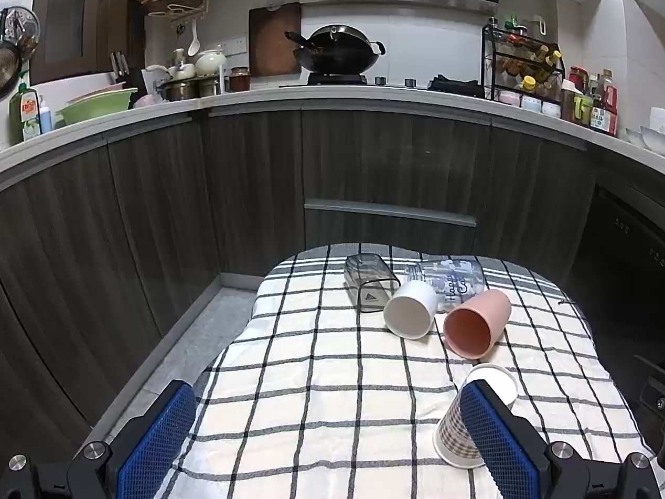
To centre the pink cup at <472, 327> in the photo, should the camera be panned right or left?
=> right
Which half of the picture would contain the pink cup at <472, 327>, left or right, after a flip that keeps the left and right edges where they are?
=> right
